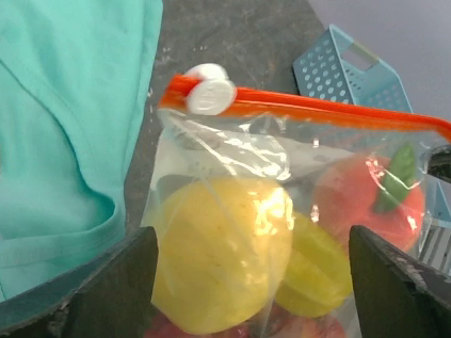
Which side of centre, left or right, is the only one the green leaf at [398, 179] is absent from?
Left
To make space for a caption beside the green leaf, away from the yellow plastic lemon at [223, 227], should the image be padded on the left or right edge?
Right
